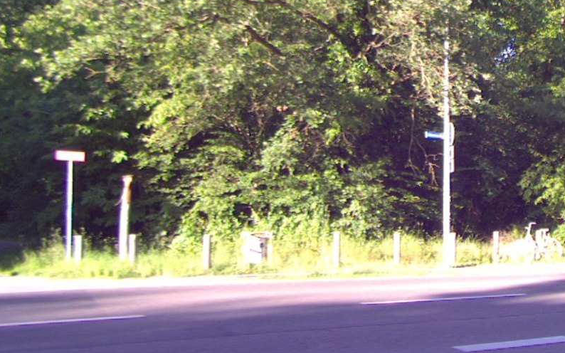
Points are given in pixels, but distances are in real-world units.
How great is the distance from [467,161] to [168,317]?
55.3 feet

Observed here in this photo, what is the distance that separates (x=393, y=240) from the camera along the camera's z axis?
60.0ft

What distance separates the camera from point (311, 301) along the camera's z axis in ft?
31.3

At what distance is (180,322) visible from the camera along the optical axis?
806cm

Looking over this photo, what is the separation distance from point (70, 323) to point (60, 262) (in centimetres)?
971

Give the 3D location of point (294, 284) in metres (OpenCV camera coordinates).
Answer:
(0.23, 1.66, 11.30)

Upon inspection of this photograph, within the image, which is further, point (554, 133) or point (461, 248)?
point (554, 133)

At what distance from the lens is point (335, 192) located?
71.9 feet

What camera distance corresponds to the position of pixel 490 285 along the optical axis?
11.2m

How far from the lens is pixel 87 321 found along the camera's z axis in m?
8.27

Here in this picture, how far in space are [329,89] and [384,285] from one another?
24.8 ft

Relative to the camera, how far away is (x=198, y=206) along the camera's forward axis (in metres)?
24.4

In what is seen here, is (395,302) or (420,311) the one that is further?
(395,302)

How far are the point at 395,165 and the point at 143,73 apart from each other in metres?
8.61

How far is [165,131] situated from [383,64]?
7.07 metres

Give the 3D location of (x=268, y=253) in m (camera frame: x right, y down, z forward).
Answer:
(-0.29, 1.81, 17.49)

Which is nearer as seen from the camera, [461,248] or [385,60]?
[461,248]

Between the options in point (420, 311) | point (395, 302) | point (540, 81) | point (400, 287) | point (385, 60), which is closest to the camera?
point (420, 311)

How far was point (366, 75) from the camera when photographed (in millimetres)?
22441

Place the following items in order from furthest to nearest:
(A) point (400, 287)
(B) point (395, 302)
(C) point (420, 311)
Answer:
(A) point (400, 287)
(B) point (395, 302)
(C) point (420, 311)

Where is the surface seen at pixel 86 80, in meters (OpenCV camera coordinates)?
(-5.78, -2.78, 22.60)

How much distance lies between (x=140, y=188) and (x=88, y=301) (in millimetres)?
13948

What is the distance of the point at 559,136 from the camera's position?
78.1 feet
